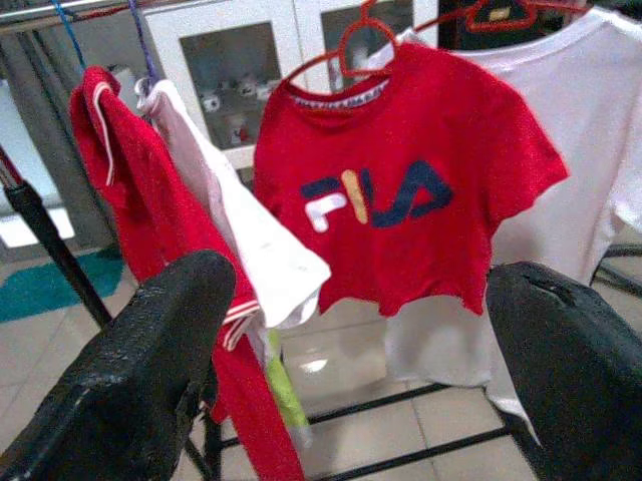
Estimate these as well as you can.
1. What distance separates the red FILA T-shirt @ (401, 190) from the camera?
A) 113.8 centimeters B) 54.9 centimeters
B
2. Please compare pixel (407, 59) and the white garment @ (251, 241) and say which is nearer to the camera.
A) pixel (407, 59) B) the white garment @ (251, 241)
B
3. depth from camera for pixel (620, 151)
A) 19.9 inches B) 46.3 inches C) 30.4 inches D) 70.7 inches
A
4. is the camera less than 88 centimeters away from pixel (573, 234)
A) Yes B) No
A
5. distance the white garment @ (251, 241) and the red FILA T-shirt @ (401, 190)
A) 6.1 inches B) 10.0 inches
B
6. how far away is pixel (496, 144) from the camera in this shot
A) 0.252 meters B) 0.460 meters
B
